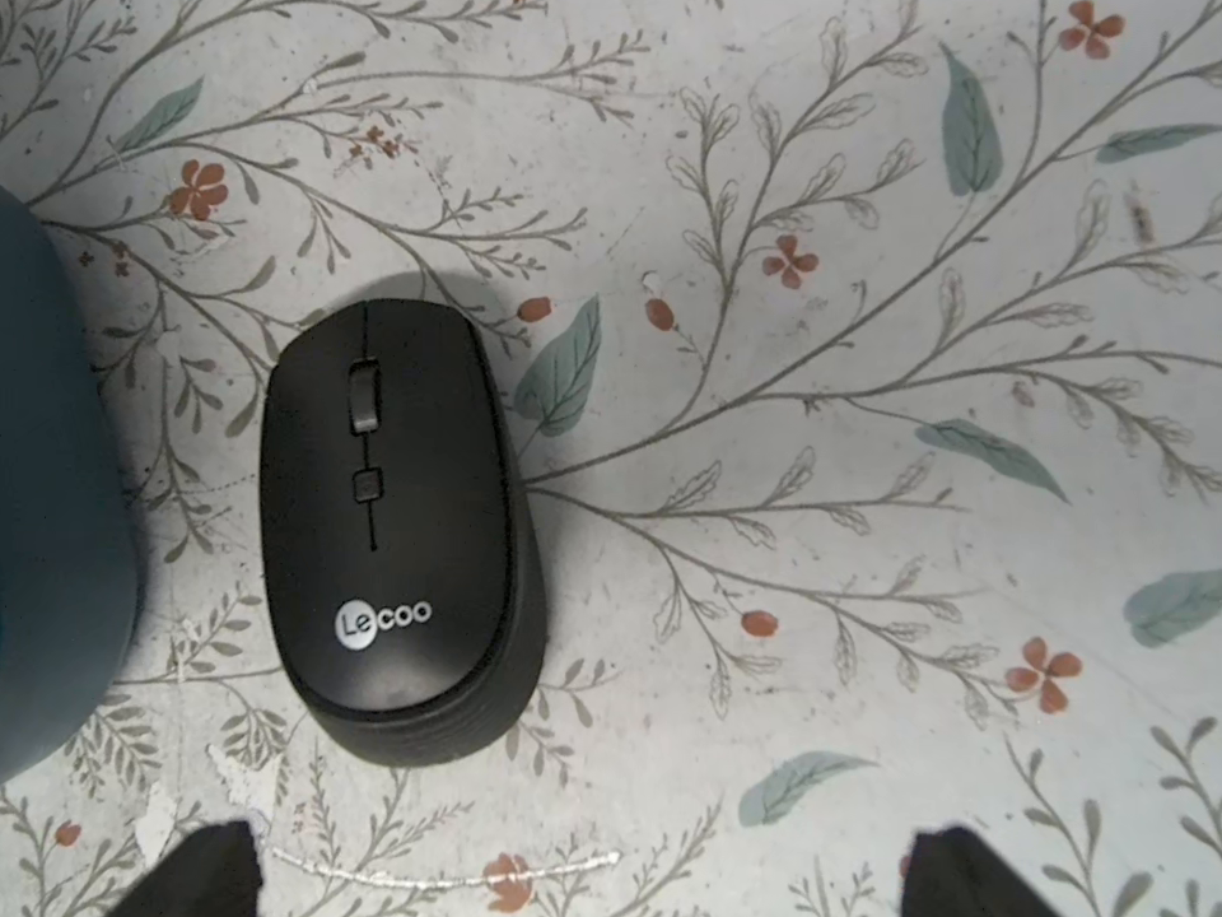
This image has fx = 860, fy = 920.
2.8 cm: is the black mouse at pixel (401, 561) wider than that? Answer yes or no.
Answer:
yes
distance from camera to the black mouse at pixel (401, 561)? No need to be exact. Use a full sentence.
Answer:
The z-distance from the camera to the black mouse at pixel (401, 561) is 18 cm.
